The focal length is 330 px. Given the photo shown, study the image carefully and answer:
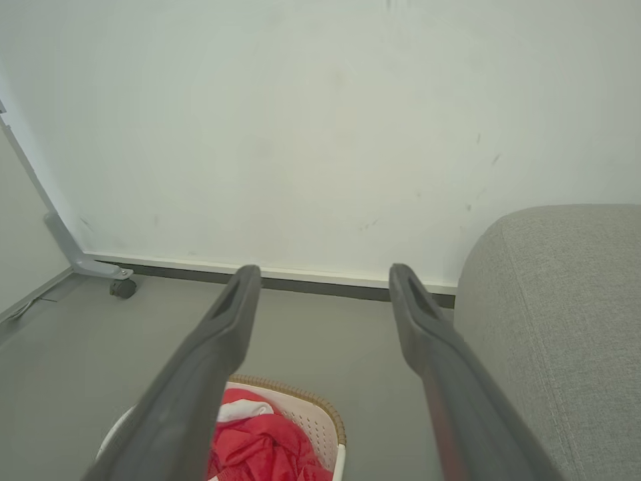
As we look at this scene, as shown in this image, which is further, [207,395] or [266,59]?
[266,59]

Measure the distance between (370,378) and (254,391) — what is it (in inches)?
9.31

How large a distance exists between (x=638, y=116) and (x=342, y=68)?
1.485ft

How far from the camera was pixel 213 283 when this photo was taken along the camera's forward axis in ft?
3.06

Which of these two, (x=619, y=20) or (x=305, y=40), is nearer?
(x=619, y=20)

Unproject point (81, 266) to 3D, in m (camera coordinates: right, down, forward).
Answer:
(-0.676, 0.073, 0.943)

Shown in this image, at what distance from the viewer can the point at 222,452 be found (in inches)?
16.31

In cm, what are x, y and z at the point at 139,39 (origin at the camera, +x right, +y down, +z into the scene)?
(-34.1, -37.8, 64.8)

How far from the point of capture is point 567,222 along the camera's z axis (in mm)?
378

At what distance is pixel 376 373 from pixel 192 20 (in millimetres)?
722

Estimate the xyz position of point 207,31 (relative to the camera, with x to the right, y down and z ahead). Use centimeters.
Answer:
(-19.6, -36.4, 60.0)

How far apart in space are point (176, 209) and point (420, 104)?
615 millimetres

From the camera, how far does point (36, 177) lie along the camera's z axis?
0.88 metres

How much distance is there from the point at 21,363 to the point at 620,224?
1185 millimetres

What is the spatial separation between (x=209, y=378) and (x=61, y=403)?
32.81 inches

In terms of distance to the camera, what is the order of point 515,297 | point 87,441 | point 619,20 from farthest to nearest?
point 87,441 → point 619,20 → point 515,297

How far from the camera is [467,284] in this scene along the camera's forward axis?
46.6 centimetres

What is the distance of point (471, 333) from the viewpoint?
391mm

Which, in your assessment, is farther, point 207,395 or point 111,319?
point 111,319

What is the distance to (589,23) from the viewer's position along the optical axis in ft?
1.40

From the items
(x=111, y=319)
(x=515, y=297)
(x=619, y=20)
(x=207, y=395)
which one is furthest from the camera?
(x=111, y=319)

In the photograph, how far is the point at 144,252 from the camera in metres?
0.96

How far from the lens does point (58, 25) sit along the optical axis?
68.5 cm
